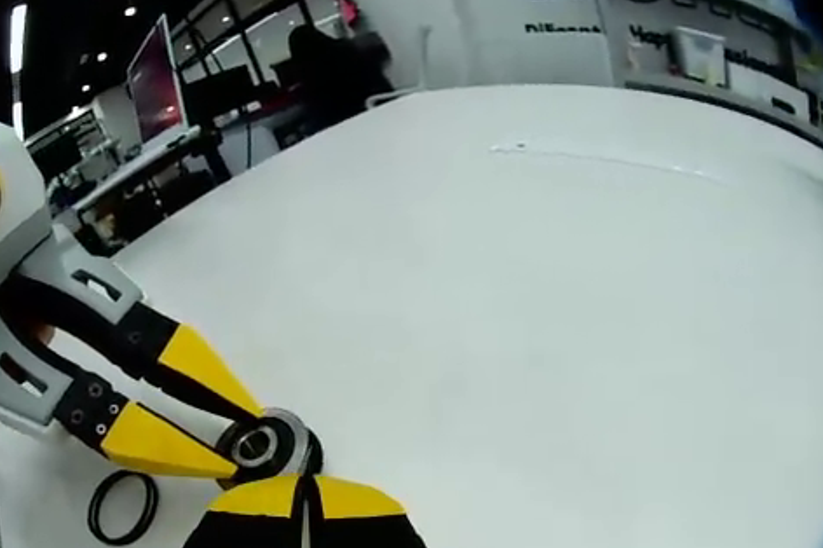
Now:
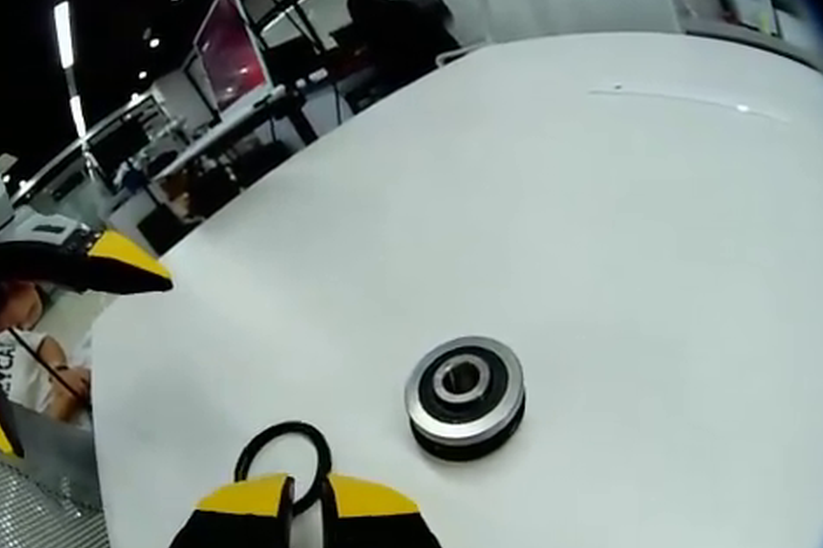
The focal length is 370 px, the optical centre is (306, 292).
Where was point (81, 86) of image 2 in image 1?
[25, 92]
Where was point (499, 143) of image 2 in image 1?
[381, 209]
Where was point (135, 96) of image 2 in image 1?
[75, 109]
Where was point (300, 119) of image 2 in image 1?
[215, 158]
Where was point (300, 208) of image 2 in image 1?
[189, 261]
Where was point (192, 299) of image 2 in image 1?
hidden
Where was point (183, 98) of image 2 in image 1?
[121, 117]
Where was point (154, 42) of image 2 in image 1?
[101, 56]
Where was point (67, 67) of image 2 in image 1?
[14, 71]
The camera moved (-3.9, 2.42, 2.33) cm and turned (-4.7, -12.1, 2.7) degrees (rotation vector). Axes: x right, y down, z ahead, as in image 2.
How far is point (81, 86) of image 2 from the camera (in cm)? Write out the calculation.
Same point in image 1: (25, 92)
Lens distortion: too large to triangulate
Depth ≈ 317.6 cm
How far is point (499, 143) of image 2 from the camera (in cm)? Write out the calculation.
Same point in image 1: (381, 209)
Lens distortion: too large to triangulate
Depth ≈ 27.0 cm
